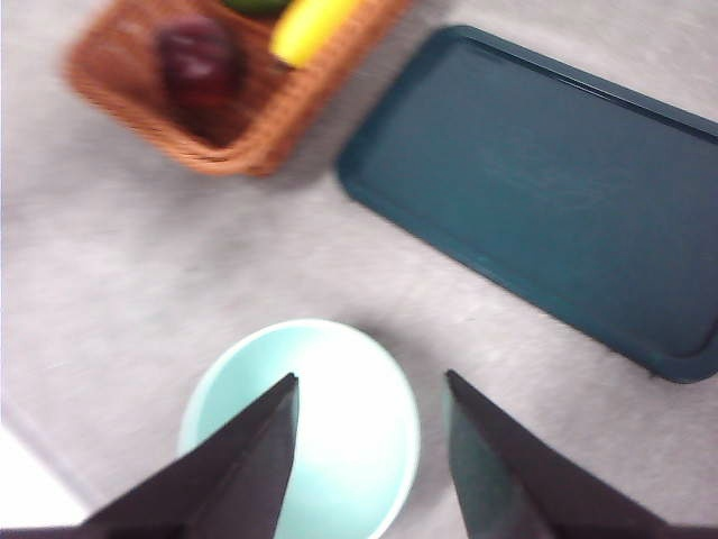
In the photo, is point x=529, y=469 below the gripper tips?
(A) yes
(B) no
(A) yes

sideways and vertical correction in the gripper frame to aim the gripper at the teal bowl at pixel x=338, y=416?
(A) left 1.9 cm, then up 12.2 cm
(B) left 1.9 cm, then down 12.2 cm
(B) left 1.9 cm, then down 12.2 cm

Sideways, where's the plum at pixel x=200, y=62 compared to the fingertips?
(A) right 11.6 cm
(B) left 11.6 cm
(B) left 11.6 cm

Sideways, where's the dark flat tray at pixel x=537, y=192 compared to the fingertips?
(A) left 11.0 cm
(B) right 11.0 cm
(B) right 11.0 cm

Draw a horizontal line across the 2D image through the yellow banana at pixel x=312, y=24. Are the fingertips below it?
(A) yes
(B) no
(A) yes

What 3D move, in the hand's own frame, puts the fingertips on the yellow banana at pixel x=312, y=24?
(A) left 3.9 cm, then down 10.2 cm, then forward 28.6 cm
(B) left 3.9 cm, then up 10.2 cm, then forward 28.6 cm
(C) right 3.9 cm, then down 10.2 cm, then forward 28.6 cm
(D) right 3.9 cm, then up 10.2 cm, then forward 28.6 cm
(B) left 3.9 cm, then up 10.2 cm, then forward 28.6 cm

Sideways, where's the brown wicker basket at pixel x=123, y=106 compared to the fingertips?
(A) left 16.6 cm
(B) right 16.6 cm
(A) left 16.6 cm

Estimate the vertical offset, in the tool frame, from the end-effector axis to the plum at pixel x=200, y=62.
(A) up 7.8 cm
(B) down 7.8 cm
(A) up 7.8 cm

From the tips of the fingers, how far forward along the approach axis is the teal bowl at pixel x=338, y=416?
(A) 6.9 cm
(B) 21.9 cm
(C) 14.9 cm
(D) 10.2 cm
(C) 14.9 cm

